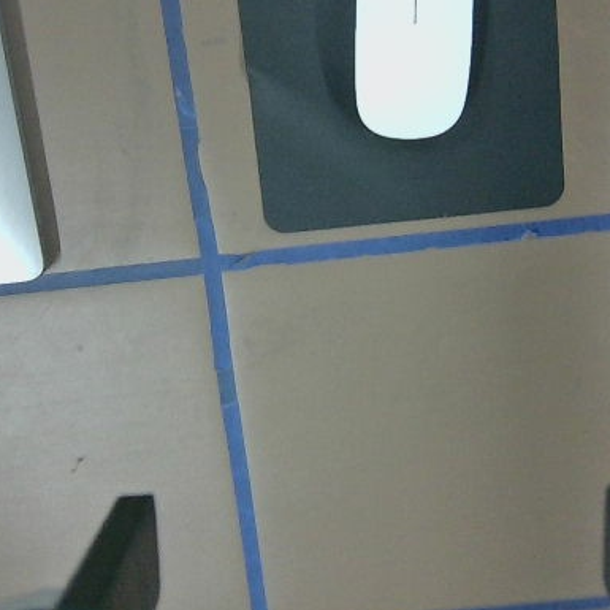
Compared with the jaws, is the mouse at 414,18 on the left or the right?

Right, that's it.

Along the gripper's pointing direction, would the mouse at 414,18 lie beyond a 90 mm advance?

Yes

